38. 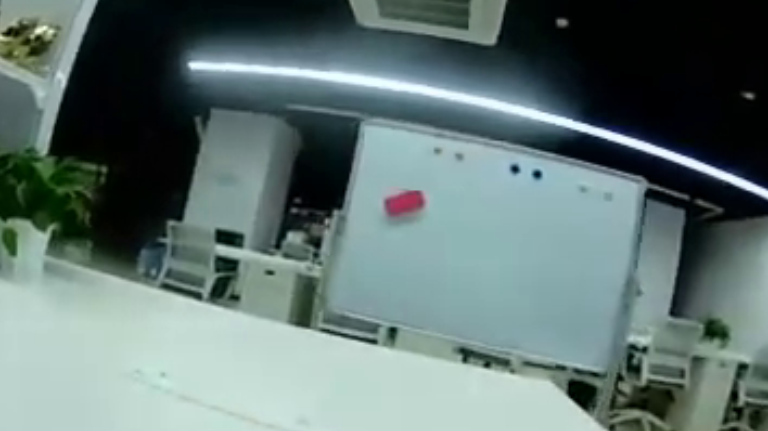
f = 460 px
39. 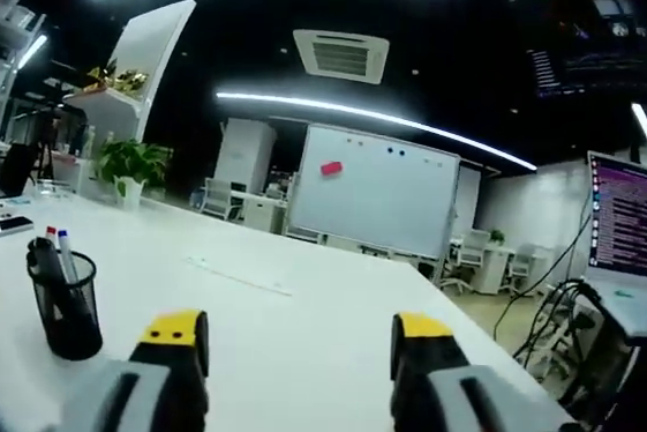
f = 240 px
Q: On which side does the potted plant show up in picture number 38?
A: left
